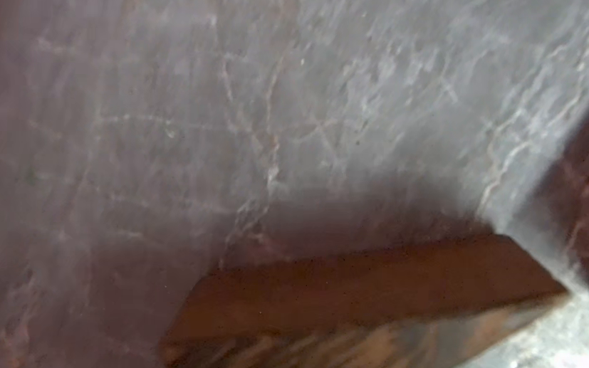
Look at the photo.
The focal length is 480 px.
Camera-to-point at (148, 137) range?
~0.104 metres
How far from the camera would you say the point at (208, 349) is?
~0.079 metres
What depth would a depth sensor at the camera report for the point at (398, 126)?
~0.099 metres
